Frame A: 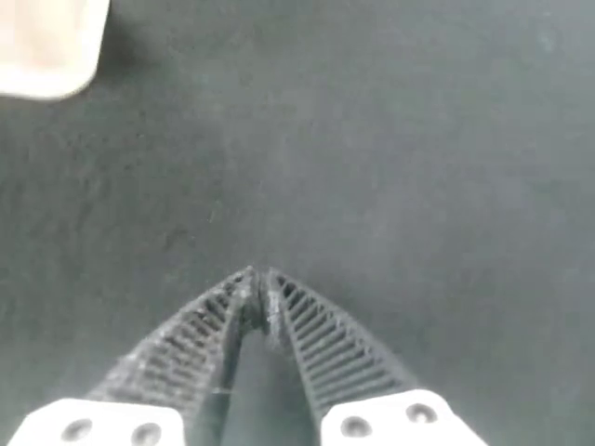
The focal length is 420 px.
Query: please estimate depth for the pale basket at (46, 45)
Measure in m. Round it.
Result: 0.18
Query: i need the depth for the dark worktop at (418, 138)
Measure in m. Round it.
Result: 0.21
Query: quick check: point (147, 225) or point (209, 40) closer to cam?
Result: point (147, 225)
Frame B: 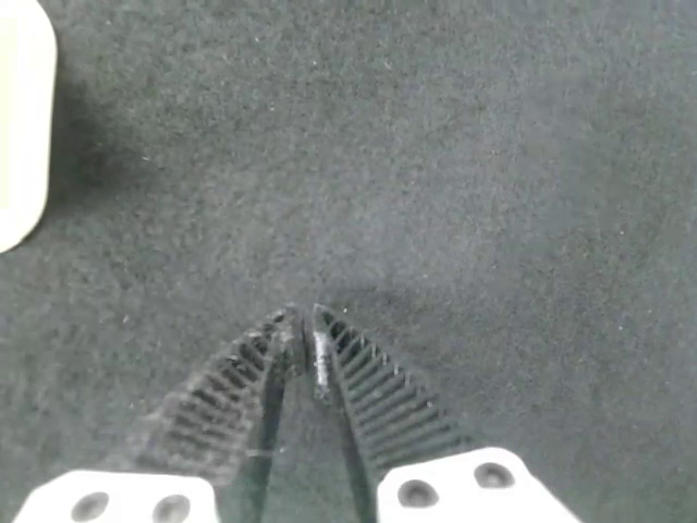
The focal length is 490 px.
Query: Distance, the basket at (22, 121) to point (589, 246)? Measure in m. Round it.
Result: 0.16
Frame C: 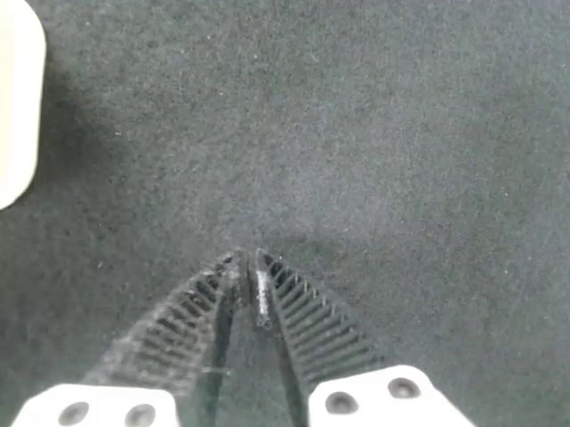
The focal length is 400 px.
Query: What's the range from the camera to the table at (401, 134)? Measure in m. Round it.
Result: 0.15
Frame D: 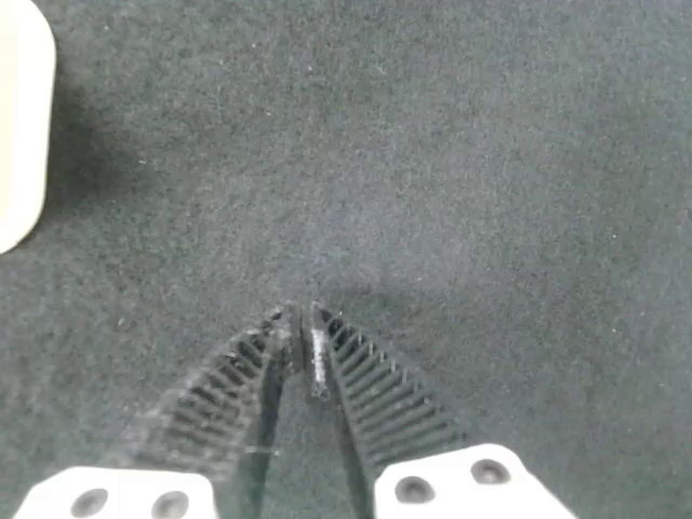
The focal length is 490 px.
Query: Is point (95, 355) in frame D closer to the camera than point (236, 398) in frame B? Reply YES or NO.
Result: NO.
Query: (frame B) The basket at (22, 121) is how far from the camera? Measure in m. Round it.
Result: 0.13
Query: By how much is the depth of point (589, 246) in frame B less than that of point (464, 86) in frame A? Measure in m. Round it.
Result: 0.07
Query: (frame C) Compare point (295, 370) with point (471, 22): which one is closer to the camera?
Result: point (295, 370)
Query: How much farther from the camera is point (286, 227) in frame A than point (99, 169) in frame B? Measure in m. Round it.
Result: 0.05
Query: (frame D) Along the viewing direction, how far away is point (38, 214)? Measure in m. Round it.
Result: 0.13
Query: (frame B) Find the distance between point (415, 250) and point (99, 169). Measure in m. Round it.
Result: 0.09
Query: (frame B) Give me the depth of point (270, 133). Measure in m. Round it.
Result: 0.14
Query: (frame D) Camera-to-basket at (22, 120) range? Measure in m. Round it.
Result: 0.13
